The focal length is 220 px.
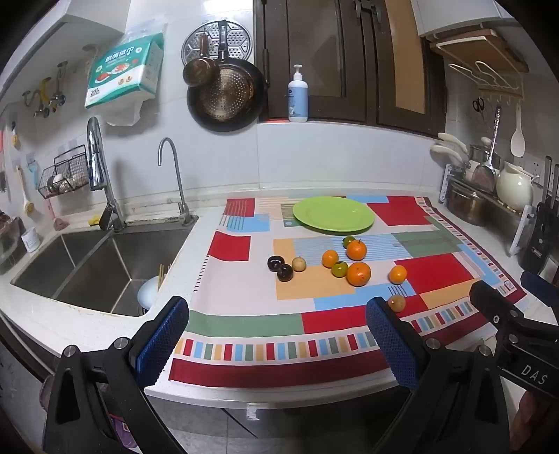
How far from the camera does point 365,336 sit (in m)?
0.252

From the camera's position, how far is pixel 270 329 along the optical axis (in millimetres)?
274

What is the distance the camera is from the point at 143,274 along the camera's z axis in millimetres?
647

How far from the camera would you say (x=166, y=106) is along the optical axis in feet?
1.640

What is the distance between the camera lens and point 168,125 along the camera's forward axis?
0.534 metres

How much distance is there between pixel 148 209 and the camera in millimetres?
651

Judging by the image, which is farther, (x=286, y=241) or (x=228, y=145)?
(x=228, y=145)

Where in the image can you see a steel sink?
(91,258)

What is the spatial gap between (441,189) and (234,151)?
2.584 ft

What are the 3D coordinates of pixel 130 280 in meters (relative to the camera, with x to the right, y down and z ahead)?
(-0.539, 0.159, 0.643)

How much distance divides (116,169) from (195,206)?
34.6 centimetres

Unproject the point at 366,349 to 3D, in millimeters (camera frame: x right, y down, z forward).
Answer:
(116, 146, 235)

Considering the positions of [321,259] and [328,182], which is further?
[328,182]

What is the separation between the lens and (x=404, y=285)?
0.330m

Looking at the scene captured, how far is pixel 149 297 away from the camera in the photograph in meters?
0.511

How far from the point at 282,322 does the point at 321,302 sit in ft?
0.231

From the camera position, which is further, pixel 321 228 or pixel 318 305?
pixel 321 228

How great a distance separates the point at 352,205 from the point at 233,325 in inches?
18.96
